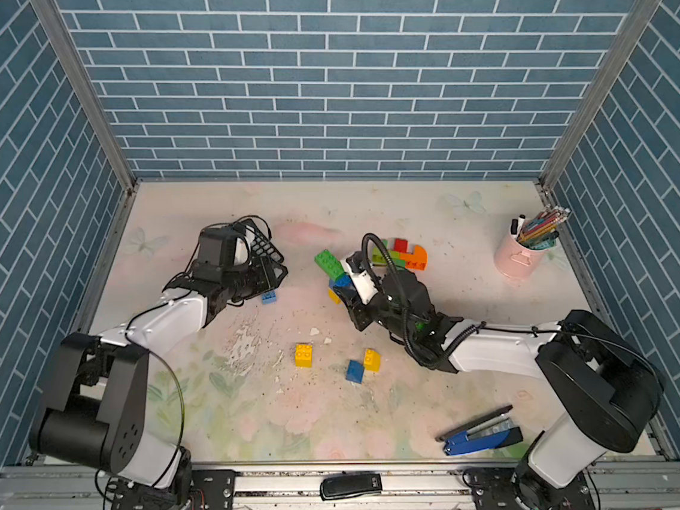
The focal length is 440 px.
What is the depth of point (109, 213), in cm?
118.2
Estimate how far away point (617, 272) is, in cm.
99.9
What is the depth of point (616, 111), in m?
1.00
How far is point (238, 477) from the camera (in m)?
0.78
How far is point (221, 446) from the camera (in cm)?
80.7
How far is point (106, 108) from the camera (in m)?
1.08
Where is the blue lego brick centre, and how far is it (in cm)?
(355, 371), 87.3 cm
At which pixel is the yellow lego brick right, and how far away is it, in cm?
(372, 362), 89.1 cm
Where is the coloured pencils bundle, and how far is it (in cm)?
(539, 233), 96.8 cm
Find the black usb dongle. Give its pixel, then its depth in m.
(358, 483), 0.733 m
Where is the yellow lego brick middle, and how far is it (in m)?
(303, 357), 0.876 m
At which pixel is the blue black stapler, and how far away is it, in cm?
(480, 435), 79.6 cm
